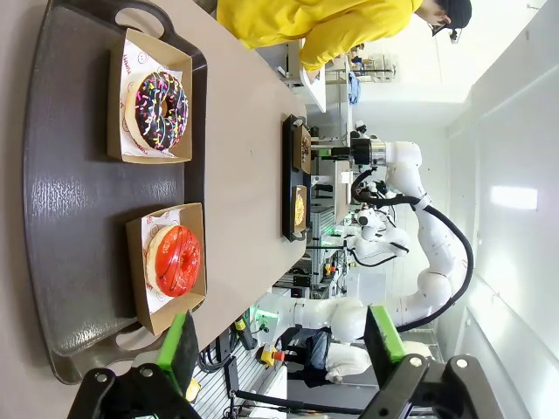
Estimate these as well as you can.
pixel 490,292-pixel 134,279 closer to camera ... Pixel 134,279
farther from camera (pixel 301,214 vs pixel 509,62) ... Pixel 509,62
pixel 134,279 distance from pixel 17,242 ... 15.6 cm
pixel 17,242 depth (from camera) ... 20.1 cm
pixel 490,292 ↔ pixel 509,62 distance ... 240.4 cm
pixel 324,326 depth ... 113.0 cm
